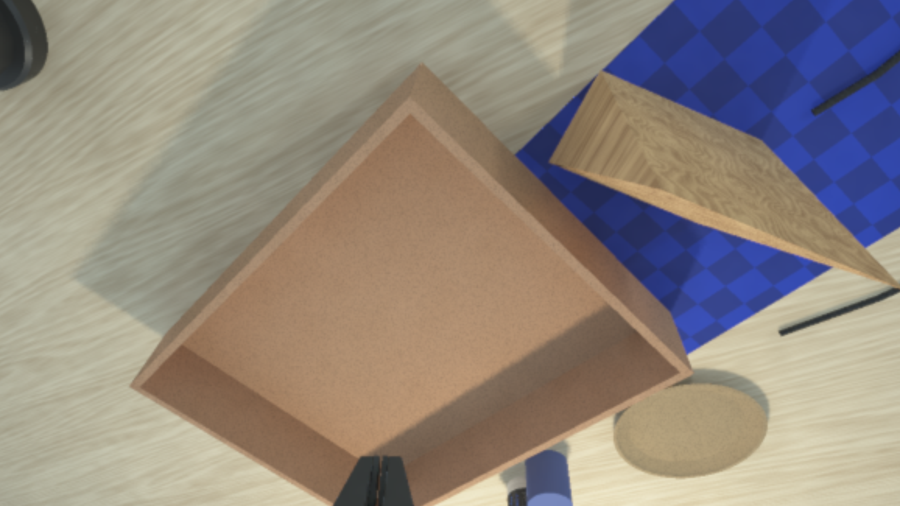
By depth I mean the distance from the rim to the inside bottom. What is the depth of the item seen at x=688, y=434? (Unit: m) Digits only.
0.01
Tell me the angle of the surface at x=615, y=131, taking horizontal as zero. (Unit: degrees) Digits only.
90
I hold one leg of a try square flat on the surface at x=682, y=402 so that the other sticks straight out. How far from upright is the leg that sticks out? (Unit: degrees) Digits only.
0
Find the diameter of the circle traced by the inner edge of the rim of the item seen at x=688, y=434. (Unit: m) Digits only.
0.14
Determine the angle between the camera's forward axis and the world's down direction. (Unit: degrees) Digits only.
34
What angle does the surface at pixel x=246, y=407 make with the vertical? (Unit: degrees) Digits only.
0
